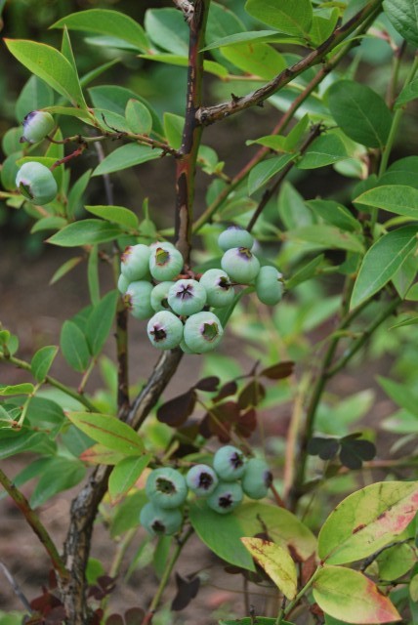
How far is the pale green berry near [36, 183] from me, looking through this camera, in cm? Return JSON.
=> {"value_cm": 32.2}
Is the cluster of unripe blueberry near [190, 295] small enough across to fit a 2 cm opening? Return JSON.
=> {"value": false}
Checking: how far is the green leaf near [106, 25] from the pale green berry near [36, 183], in cm? Return JSON.
=> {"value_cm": 9.5}
Grasp planning: width of the pale green berry near [36, 183], in cm? Return JSON.
=> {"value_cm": 1.3}
Of the cluster of unripe blueberry near [190, 295] and the green leaf near [106, 25], which sits deeper in the scene? Return JSON.
=> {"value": "green leaf"}
Which is farther from the spot the photo was taken from, the red-tinged leaf near [352, 597] or the green blueberry near [166, 487]? Return JSON.
=> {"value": "green blueberry"}
